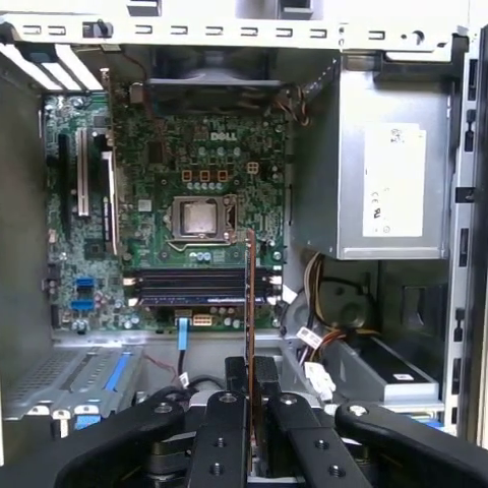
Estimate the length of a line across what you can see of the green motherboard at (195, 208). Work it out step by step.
True size ~ 24.2 cm
Endpoints: (47, 208), (283, 208)
Apparent size = 283 - 47 = 236 px
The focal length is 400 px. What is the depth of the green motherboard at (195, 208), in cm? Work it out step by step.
Distance = focal length * true size / apparent size = 400 * 24.2 / 236 = 41.0 cm
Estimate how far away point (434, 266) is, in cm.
30.1
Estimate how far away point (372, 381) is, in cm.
31.2
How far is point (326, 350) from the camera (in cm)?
41.2
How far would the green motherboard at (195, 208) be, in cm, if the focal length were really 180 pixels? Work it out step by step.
Distance = focal length * true size / apparent size = 180 * 24.2 / 236 = 18.5 cm
